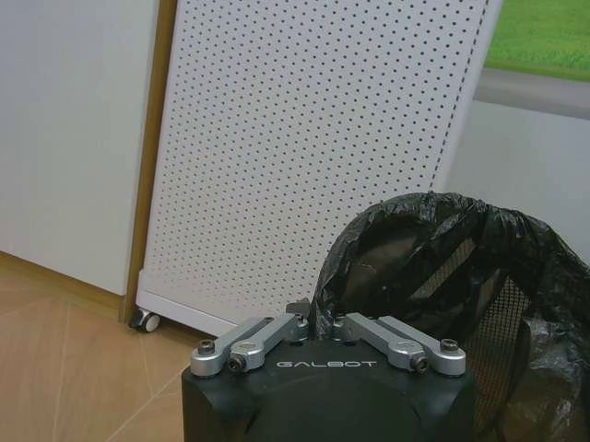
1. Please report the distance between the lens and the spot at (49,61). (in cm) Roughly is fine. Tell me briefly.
Looks like 75 cm.
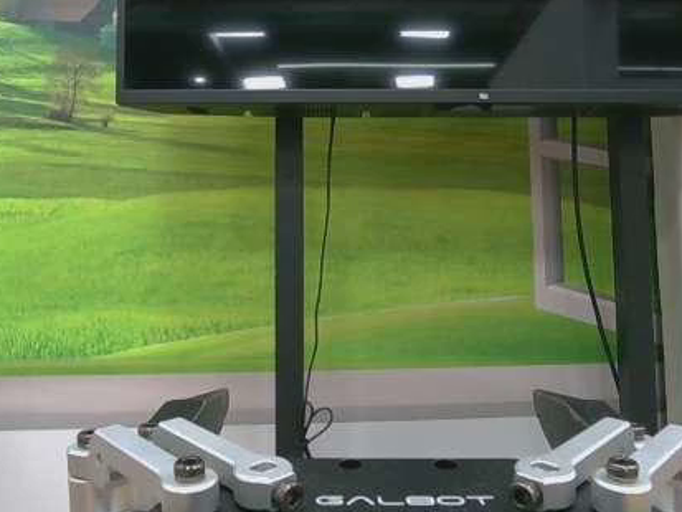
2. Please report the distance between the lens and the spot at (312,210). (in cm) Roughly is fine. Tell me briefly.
Looks like 108 cm.
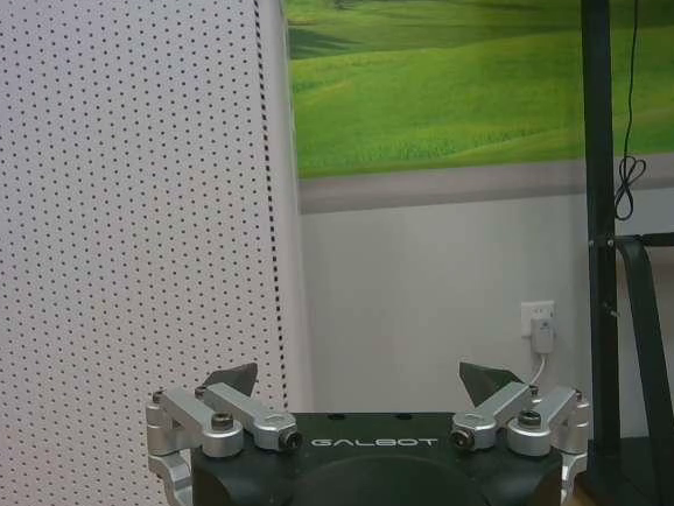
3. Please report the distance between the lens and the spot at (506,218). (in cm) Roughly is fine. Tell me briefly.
Looks like 112 cm.
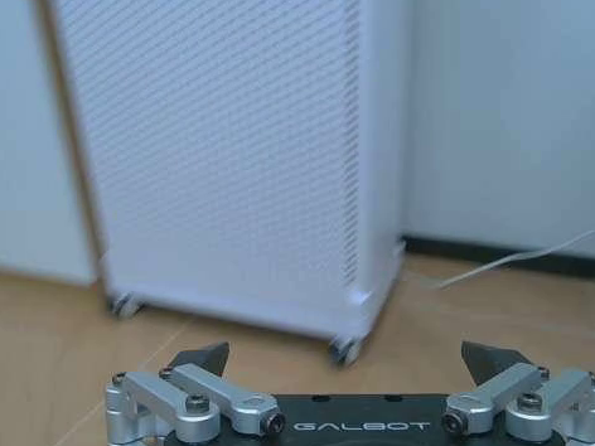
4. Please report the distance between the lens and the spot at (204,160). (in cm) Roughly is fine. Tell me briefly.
Looks like 80 cm.
